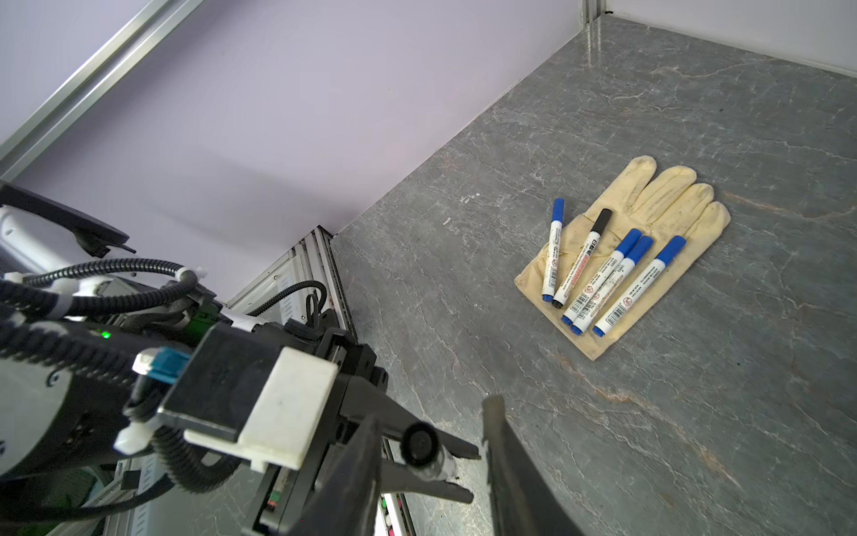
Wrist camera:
How far are the tips of the gripper jaws from the blue pen cap at pixel (671, 250), in mm? Digits only. Answer: 361
Does the TCP fall short of the beige glove after 100 mm along its heading? (Y/N) Answer: Y
What translation, sideways and vertical only, points the jaws at the black cap at pixel (421, 443), in mm? Answer: left 5, then down 67
How much distance separates the camera from the black cap at pixel (421, 443), in mm? Digits only. Answer: 160
The beige glove is on the left or the right of the end effector? Answer: right
